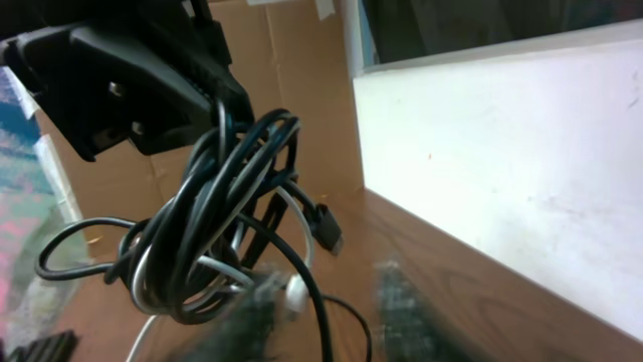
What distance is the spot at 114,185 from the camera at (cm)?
~85.9 cm

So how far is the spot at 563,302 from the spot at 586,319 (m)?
~0.037 m

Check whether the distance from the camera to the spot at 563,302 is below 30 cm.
no

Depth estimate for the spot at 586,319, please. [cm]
~44.2 cm

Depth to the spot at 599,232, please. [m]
~0.418 m

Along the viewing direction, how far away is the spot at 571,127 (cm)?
~42.2 cm

